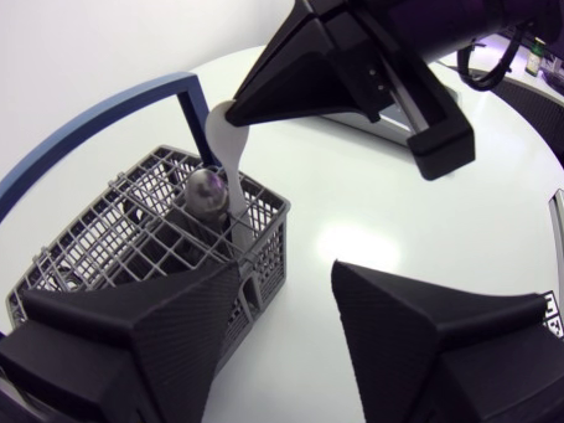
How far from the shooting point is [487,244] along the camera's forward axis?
30.0cm

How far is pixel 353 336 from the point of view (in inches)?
3.20

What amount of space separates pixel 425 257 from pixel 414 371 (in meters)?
0.288

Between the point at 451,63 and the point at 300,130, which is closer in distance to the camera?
the point at 300,130

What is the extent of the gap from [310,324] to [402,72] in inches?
9.21

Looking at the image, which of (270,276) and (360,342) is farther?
(270,276)

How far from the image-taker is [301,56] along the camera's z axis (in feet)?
0.350

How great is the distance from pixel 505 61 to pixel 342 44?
0.387 ft

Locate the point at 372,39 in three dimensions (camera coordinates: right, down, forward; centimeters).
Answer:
(3.6, -6.7, 9.2)

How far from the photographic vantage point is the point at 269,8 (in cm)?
83.4

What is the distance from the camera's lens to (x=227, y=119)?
15.1 cm

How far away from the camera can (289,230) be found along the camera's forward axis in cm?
32.9

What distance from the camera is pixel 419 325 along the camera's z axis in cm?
4.7

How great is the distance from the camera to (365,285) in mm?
78

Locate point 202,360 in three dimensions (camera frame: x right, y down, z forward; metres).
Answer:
(-0.023, 0.043, 0.071)

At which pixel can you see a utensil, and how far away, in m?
[231, 148], 0.167 m

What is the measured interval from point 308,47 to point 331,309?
0.236 meters

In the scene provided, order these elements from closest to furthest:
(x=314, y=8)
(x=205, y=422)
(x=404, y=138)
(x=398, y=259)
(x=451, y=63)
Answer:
(x=314, y=8) → (x=205, y=422) → (x=398, y=259) → (x=404, y=138) → (x=451, y=63)
